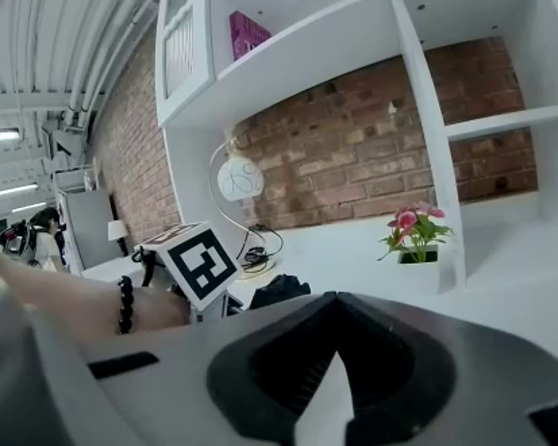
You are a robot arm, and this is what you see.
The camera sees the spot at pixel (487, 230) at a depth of 31.8cm.
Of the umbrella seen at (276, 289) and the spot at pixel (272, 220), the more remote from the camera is the spot at pixel (272, 220).
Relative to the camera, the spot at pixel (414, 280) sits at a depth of 32.9cm.
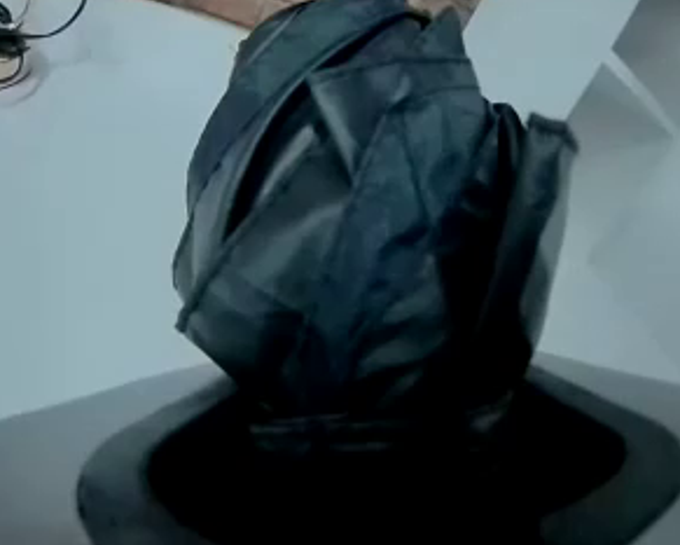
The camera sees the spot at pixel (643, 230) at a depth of 42.4cm.
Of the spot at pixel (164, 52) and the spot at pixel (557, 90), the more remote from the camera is the spot at pixel (164, 52).
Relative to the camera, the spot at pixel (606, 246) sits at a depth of 48.0cm.
